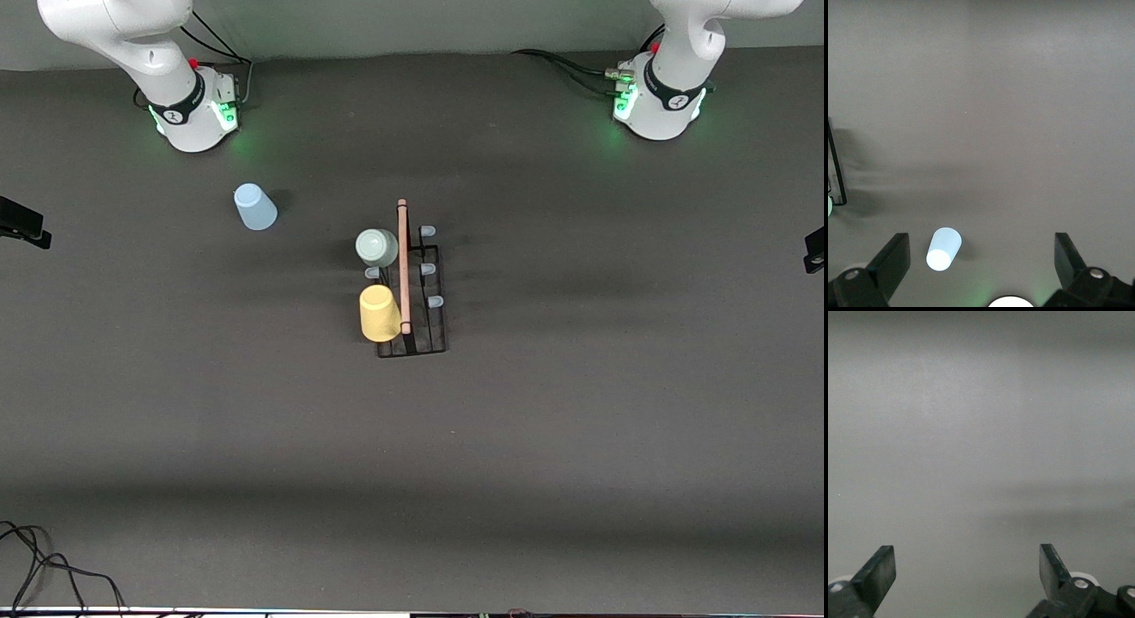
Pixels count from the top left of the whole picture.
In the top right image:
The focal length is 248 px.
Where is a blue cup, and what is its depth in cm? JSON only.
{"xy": [943, 248], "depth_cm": 56.4}
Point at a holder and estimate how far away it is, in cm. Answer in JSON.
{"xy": [835, 168], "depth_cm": 60.9}
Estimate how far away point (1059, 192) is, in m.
0.598
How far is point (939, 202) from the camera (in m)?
0.620
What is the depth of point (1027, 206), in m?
0.611
